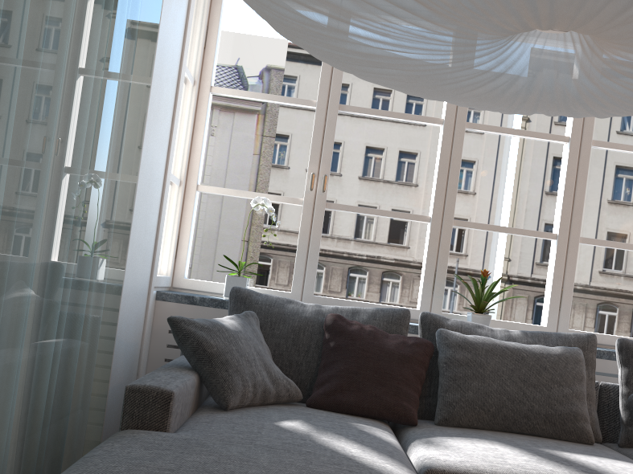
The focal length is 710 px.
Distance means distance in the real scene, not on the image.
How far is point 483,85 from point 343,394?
154cm

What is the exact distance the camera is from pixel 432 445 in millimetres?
2480

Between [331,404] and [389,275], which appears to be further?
[389,275]

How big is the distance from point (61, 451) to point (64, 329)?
0.43m

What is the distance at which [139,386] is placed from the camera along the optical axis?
219 cm

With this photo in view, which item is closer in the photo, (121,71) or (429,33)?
(429,33)

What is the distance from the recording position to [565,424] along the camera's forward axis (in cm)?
284

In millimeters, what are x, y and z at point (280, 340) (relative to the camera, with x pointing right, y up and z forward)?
(-155, -444, 3040)

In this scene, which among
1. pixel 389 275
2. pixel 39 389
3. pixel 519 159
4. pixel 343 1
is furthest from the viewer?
pixel 389 275

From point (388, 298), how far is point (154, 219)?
55573mm

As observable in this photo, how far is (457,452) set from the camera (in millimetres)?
2397

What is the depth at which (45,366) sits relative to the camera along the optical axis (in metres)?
2.07

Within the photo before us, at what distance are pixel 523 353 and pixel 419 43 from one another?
1894mm

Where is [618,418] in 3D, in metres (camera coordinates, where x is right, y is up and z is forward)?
(1.37, -0.82, 3.16)

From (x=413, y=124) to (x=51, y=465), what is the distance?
191ft

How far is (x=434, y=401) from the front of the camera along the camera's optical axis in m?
3.00

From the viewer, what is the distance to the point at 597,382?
3.22m

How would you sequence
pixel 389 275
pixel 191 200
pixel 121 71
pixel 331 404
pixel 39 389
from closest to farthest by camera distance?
pixel 39 389, pixel 121 71, pixel 331 404, pixel 191 200, pixel 389 275

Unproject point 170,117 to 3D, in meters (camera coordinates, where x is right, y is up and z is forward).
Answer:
(-0.66, 0.54, 3.27)

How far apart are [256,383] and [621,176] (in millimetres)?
52655

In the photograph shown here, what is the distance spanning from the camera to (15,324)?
5.98 feet

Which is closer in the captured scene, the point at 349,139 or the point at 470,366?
the point at 470,366

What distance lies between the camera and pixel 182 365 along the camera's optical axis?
2.75 metres
